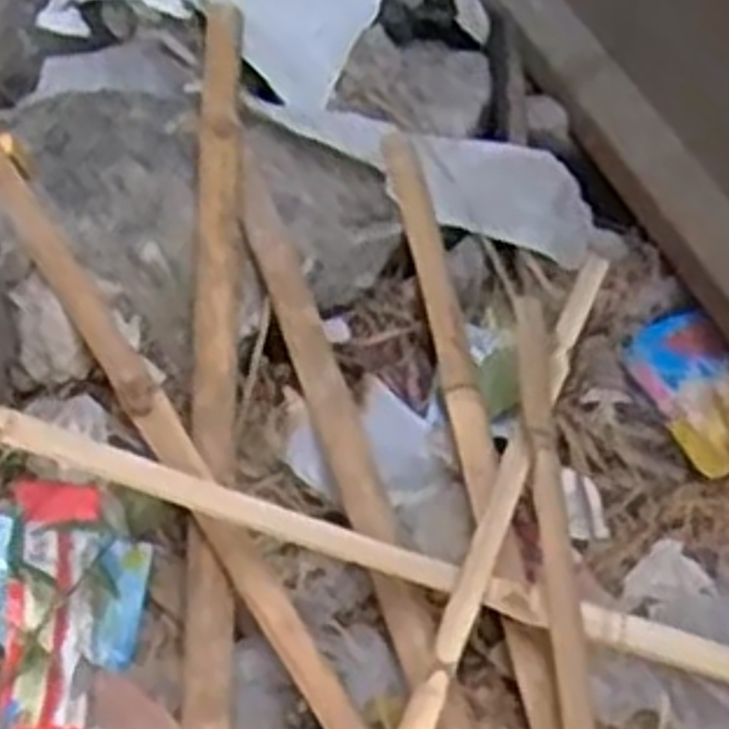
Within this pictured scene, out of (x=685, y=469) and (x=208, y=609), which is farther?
(x=685, y=469)

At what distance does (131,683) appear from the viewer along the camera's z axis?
2.928ft

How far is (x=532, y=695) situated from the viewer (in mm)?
919

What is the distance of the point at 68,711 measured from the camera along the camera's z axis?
2.810ft

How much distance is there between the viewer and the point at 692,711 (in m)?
0.94

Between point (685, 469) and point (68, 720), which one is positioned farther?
point (685, 469)

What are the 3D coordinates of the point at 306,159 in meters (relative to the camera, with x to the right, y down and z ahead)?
(-0.047, -0.162, 1.199)

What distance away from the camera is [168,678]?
92.7 cm

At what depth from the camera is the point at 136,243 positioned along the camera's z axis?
1.12 metres

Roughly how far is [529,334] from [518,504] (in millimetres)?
123

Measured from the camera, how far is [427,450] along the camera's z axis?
1.06 meters

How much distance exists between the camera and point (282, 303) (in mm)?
1069

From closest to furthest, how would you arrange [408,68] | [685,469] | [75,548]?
[75,548]
[685,469]
[408,68]

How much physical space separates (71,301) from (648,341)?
45.0 centimetres

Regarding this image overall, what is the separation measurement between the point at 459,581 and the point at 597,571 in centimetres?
17.6

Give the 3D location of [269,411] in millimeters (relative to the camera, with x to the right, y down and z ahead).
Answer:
(-68, 33, 1052)

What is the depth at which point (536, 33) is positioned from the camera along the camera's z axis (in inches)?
53.70

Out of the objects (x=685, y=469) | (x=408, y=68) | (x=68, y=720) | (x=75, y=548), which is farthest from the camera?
(x=408, y=68)

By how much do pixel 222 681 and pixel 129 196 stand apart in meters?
0.42

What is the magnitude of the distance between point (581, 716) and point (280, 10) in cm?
70.7

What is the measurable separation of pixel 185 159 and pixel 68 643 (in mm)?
429

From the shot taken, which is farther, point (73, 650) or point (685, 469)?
point (685, 469)

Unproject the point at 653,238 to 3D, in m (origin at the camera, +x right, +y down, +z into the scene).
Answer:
(0.230, -0.099, 1.236)
